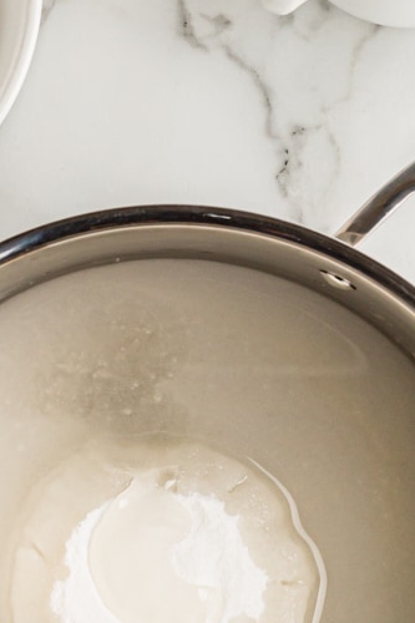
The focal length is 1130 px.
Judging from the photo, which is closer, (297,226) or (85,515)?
(297,226)

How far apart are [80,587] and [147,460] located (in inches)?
3.1

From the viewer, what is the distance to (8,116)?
64 centimetres

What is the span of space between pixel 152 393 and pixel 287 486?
92 millimetres

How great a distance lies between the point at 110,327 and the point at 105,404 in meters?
0.05

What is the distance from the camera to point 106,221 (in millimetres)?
510

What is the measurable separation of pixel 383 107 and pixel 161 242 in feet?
0.58

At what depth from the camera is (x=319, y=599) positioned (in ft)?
2.03

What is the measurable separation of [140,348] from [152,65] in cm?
16

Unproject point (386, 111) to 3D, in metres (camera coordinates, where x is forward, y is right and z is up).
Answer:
(0.66, 0.10, 0.11)

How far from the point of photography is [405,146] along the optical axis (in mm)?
660

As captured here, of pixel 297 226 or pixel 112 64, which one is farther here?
pixel 112 64

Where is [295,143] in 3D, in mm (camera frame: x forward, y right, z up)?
(657, 50, 95)

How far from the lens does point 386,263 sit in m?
0.66

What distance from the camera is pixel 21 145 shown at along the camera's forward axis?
641 millimetres

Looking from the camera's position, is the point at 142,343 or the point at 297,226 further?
the point at 142,343

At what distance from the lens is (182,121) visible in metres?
0.65

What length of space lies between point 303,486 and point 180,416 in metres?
0.08

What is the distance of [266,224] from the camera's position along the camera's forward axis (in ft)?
1.70

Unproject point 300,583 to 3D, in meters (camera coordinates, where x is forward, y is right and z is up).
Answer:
(0.62, 0.05, -0.15)

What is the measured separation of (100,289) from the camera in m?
0.59
